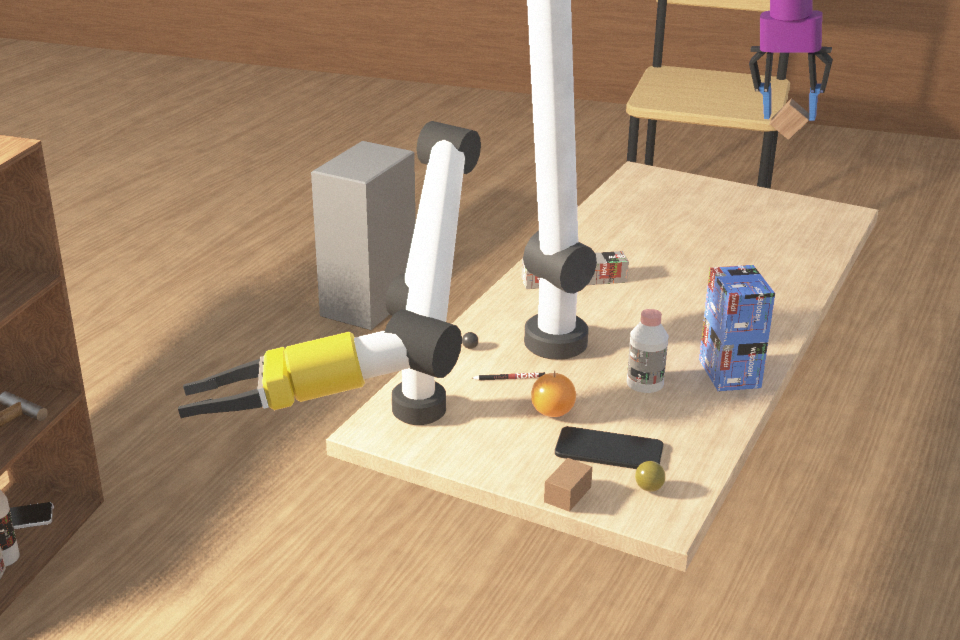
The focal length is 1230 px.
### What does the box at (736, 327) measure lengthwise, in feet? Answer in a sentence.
At its longest, the box at (736, 327) measures roughly 0.6ft.

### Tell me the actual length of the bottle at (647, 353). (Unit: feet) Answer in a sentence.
The real-world length of the bottle at (647, 353) comes to approximately 0.4ft.

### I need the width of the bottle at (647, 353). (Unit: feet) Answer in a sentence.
The real width of the bottle at (647, 353) is roughly 0.2ft.

